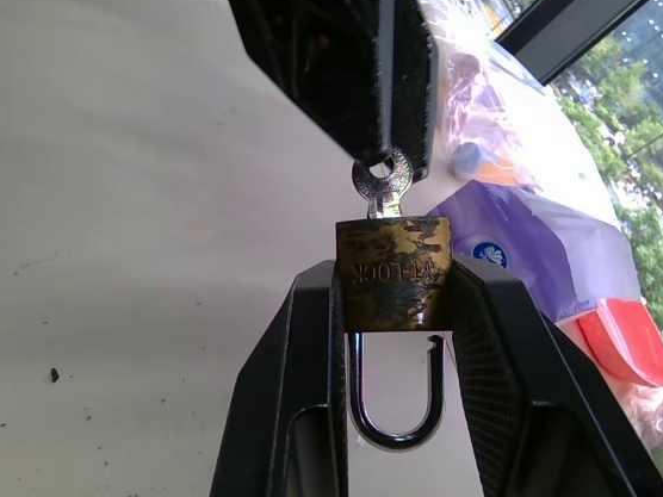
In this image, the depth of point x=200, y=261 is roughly 20.6 cm.
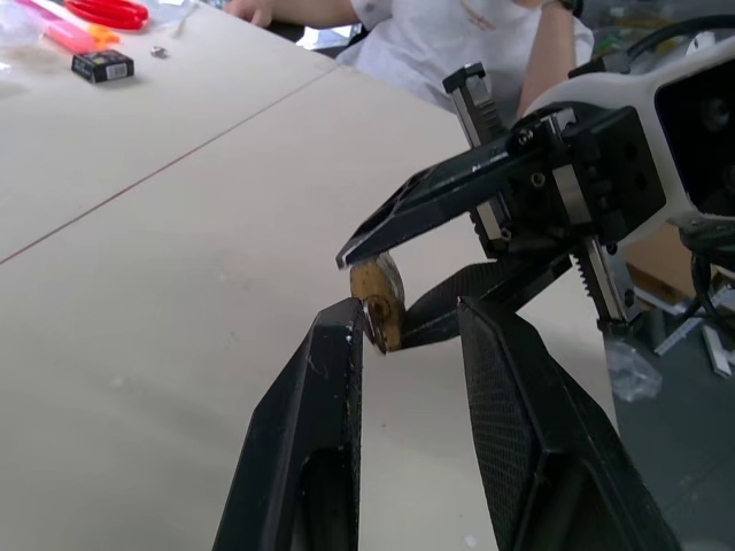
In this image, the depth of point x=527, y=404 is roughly 6.3 cm.
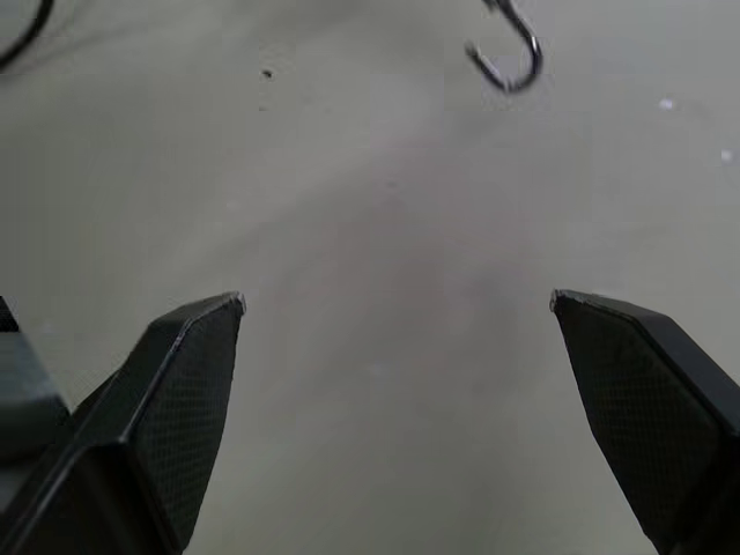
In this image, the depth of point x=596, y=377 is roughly 8.5 cm.
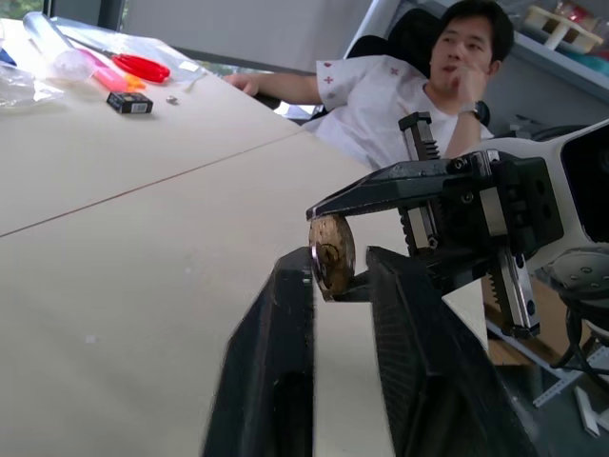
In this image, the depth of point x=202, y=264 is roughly 27.4 cm.
